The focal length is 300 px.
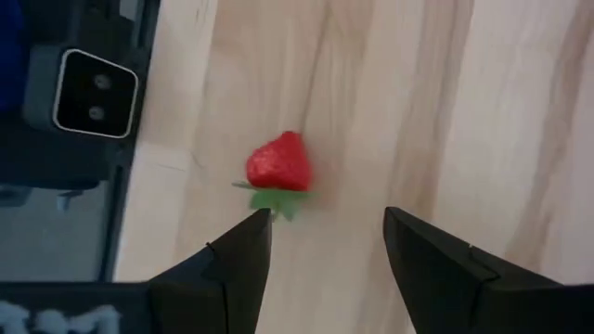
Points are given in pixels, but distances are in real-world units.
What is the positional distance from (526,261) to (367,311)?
0.077 metres

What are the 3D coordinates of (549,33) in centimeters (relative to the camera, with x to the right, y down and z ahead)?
(11.2, -6.0, 13.3)

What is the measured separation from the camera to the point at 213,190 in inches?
7.18

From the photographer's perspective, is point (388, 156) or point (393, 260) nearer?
point (393, 260)

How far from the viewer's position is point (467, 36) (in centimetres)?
14.3

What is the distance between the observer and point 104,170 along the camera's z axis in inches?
8.26

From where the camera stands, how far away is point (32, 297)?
3.5 centimetres

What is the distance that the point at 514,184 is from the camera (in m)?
0.135

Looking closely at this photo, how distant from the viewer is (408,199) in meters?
0.148

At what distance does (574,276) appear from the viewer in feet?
0.419

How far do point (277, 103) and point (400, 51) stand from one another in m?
0.071

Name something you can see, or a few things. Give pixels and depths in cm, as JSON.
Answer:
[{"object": "strawberry", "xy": [277, 166], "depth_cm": 14.8}]

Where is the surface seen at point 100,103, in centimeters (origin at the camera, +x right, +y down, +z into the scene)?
(-11.6, -3.8, 17.5)

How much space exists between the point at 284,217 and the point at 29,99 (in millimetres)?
149

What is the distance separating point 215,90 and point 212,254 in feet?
0.448

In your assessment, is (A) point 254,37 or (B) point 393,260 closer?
(B) point 393,260

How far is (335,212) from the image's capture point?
15.9cm

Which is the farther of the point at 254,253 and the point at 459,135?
the point at 459,135
